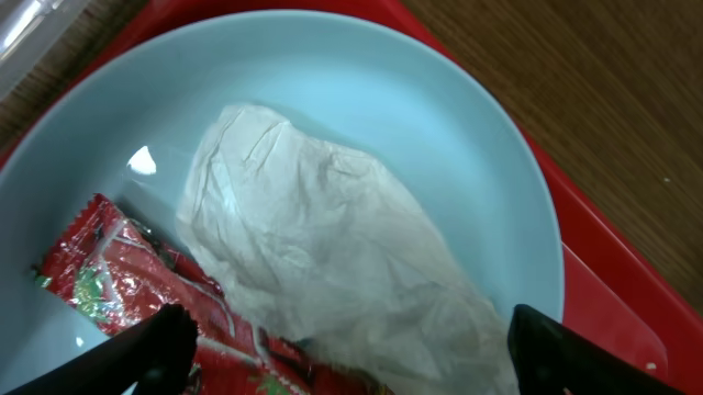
Operator: Taking the spot at pixel column 315, row 43 as the closer one, how much farther is the spot at pixel column 533, row 258? Report lengths in centimetres.
Robot: Approximately 2.2 centimetres.
Operator: Find out if the pale blue plate at column 439, row 121 is farther than 6.7 centimetres from the camera
Robot: Yes.
Operator: What distance is the crumpled white napkin at column 319, row 241 from the camera at? Report lengths in centimetres.
Robot: Approximately 12.7 centimetres.
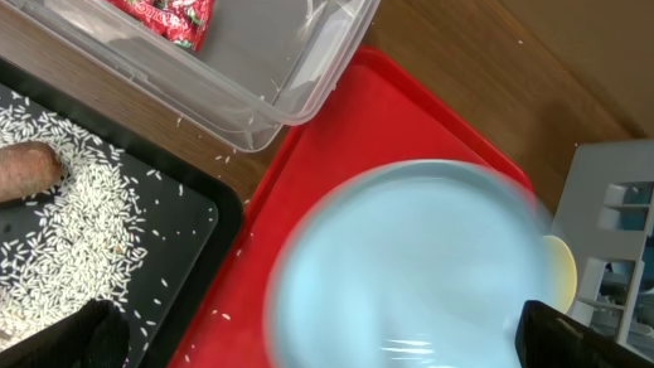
Operator: Taking the black tray at column 198, row 207 as the closer one, how much farther is the yellow cup at column 563, row 270? Report lengths in centimetres.
Robot: Approximately 5.9 centimetres.
Operator: Find out if the red tray at column 408, row 114 is farther than 20 centimetres from the camera
Robot: Yes.
Operator: What distance is the spot at pixel column 80, row 175 from the camera at? Report lengths in centimetres.
Robot: Approximately 28.7 centimetres.
